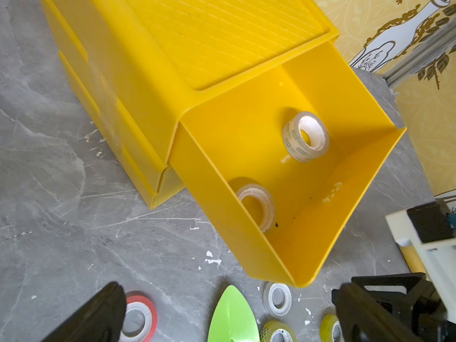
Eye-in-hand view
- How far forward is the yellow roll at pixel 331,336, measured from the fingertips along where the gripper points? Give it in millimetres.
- 121 mm
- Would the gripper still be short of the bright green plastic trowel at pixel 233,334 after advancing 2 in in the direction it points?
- yes
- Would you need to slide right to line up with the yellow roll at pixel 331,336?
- yes
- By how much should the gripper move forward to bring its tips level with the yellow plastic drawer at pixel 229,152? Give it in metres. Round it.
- 0.13 m
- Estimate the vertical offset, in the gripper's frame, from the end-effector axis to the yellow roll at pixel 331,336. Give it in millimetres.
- down 257 mm
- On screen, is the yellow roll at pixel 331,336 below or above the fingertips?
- below
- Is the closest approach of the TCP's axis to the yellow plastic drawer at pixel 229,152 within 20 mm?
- yes
